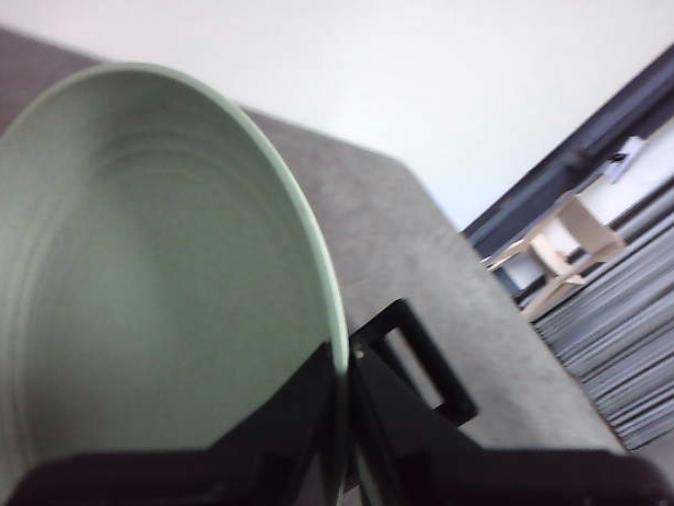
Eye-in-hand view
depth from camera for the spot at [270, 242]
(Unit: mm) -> About 156 mm.
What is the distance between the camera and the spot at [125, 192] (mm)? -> The camera is 184 mm from the spot at [125, 192].
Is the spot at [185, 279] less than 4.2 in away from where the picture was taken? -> No
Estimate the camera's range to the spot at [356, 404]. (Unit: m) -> About 0.106 m from the camera.
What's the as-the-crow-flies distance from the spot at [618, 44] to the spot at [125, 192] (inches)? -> Roughly 49.7 in.
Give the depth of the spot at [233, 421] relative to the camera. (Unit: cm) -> Close to 16.4 cm.
